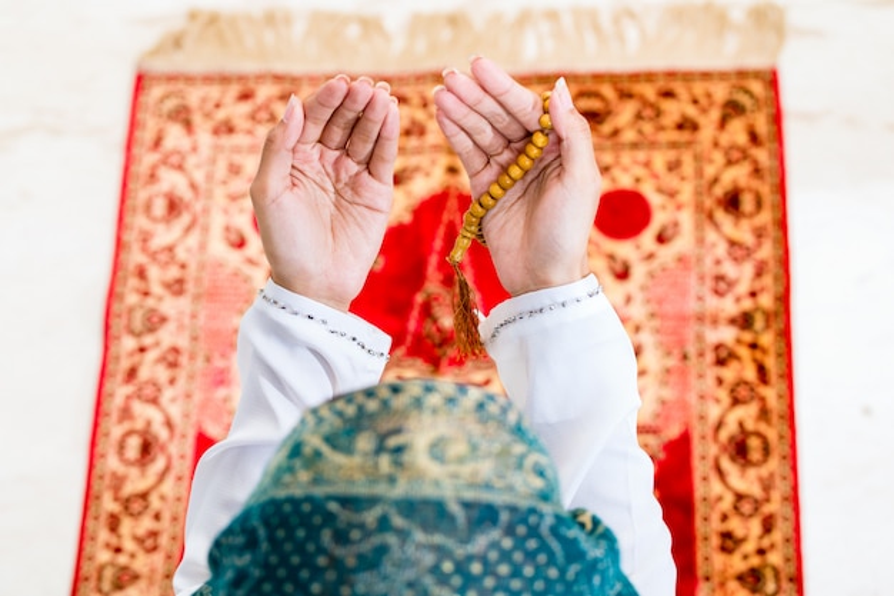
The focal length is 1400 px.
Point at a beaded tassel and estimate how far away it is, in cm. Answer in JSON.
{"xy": [473, 232], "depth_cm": 101.2}
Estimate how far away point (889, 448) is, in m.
1.340
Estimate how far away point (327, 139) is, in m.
0.983
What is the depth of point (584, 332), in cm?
91.2
